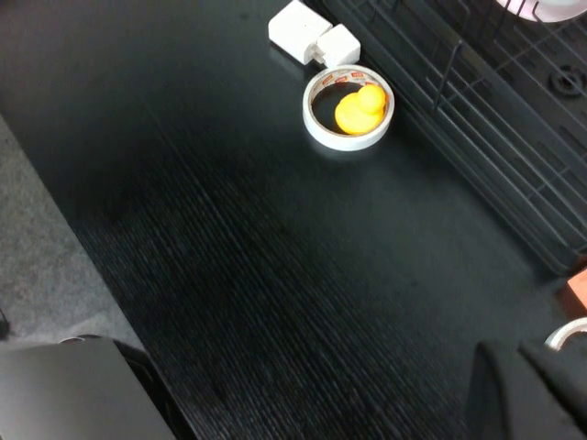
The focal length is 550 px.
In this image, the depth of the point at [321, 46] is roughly 588 millimeters.
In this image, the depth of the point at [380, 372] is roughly 488 millimeters.
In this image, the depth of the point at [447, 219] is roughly 541 millimeters.
